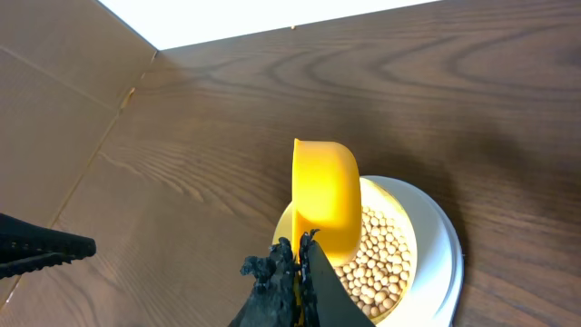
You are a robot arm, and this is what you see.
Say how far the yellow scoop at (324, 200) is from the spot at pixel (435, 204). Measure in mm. Approx. 175 mm.
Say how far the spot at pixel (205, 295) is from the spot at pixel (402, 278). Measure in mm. Approx. 263 mm.
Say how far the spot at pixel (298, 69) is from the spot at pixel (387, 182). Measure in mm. Approx. 273 mm.
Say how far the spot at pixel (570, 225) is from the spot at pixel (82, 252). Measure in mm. Approx. 353 mm.
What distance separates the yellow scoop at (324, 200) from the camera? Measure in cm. Approx. 11.9 cm.
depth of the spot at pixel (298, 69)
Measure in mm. Approx. 475 mm.
